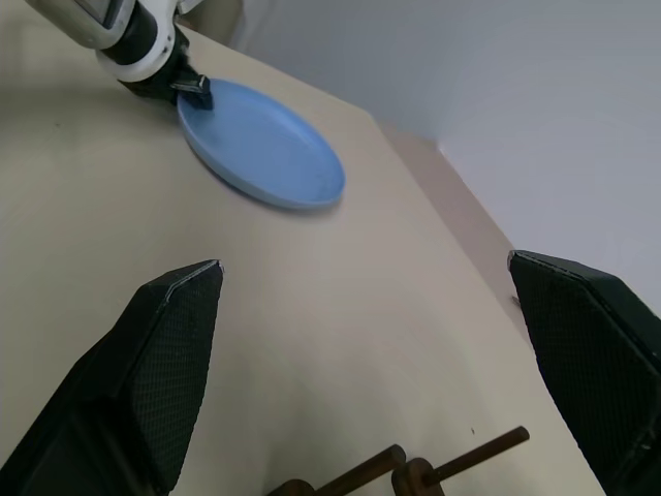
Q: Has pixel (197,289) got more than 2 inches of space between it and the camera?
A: yes
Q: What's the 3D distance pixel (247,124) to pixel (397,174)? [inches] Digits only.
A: 10.6
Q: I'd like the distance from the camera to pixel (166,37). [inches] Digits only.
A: 12.7
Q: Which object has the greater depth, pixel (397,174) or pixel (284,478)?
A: pixel (397,174)
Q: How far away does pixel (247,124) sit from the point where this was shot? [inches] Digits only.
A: 18.5
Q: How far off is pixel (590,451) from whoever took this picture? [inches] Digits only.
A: 2.8
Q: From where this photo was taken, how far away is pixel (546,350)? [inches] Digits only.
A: 3.4
